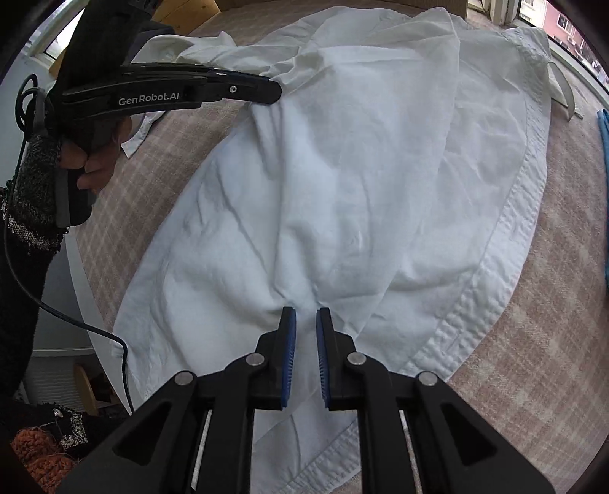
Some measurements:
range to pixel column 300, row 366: 4.5 in.
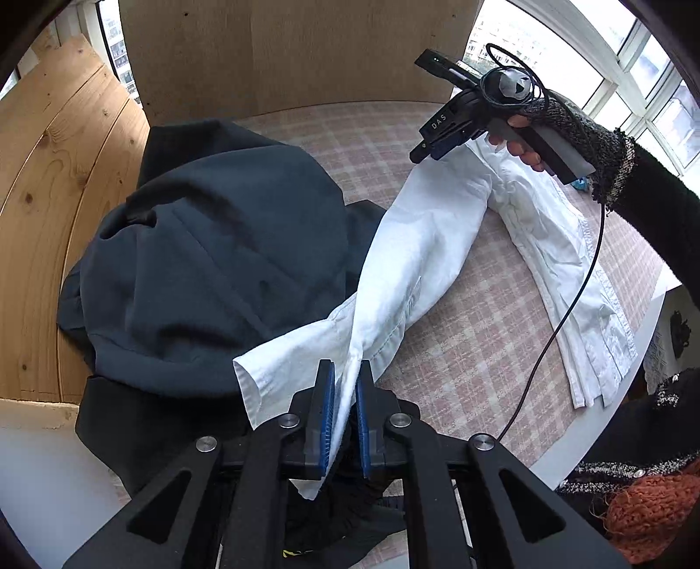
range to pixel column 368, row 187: 11.5 in.
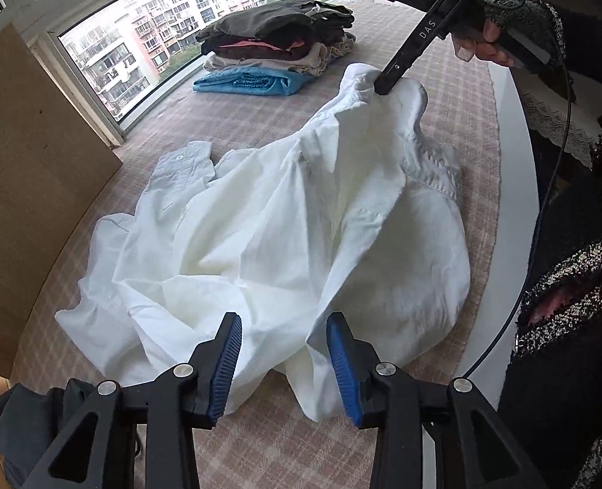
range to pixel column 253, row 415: 7.4 in.
